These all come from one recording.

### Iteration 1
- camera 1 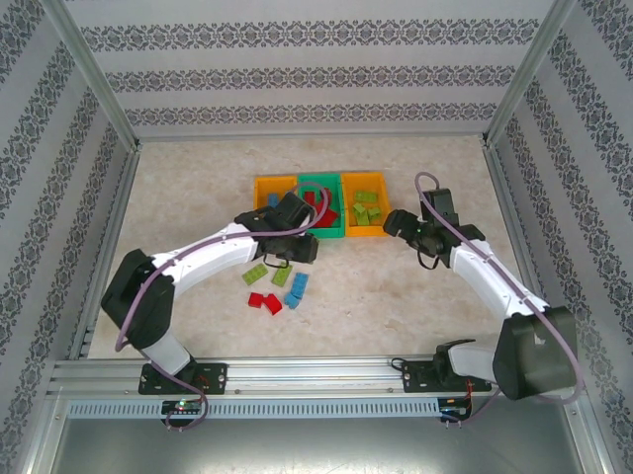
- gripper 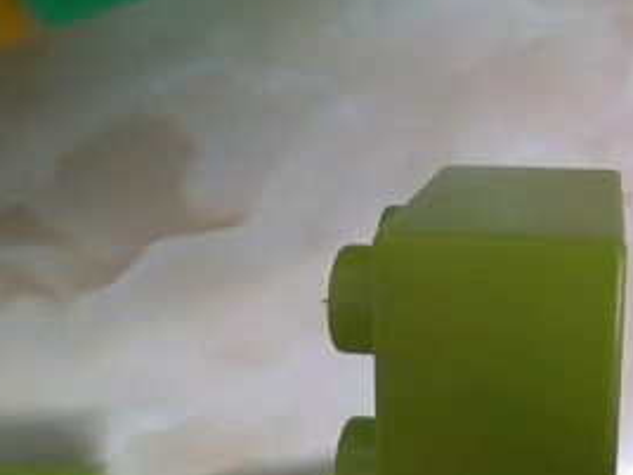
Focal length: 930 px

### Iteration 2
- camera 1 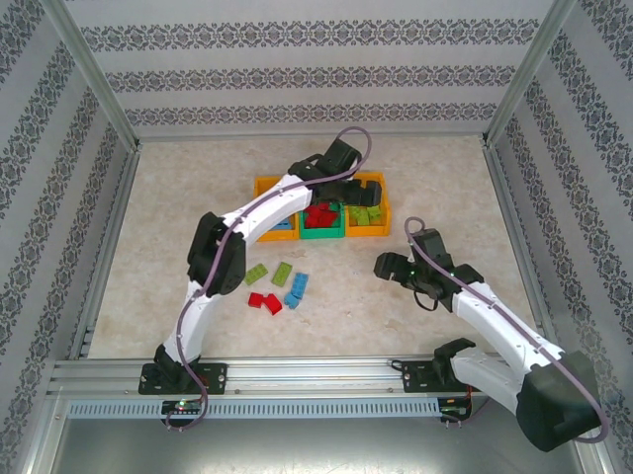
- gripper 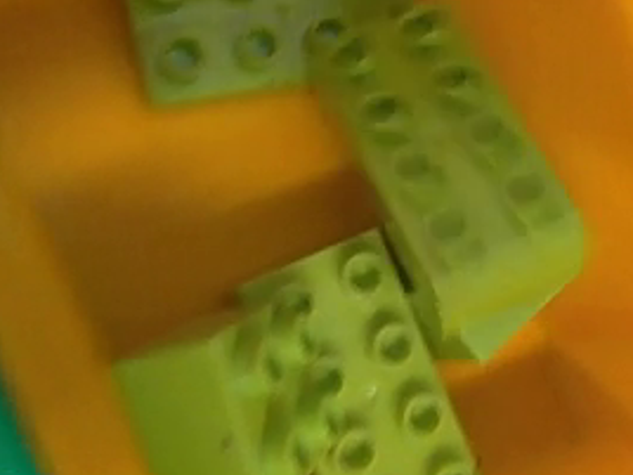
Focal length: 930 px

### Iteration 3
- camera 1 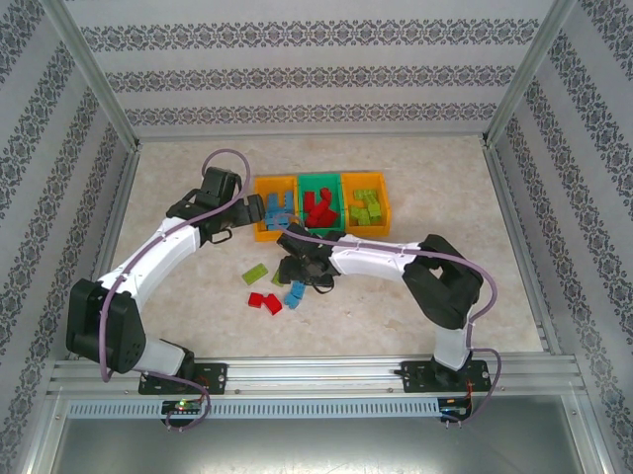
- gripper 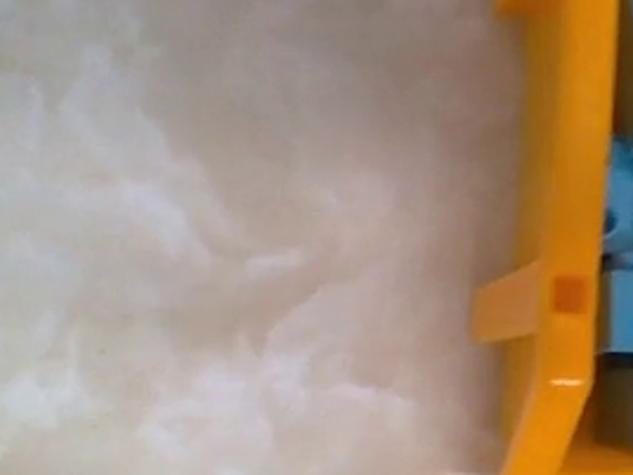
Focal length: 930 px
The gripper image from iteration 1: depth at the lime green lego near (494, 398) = 7.1 centimetres
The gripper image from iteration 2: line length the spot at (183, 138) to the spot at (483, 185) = 6.8 centimetres
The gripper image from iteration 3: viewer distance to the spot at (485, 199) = 24.8 centimetres
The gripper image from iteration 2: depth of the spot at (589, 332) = 20.4 centimetres
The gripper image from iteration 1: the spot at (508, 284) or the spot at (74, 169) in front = the spot at (508, 284)
